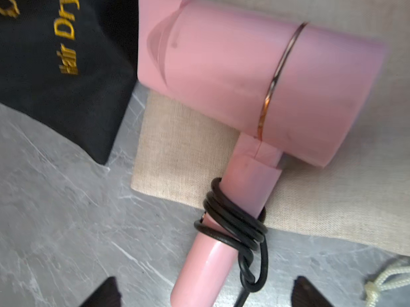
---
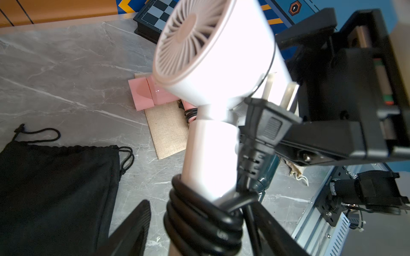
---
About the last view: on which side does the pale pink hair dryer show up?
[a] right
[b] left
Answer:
b
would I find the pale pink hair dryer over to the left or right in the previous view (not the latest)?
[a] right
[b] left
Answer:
a
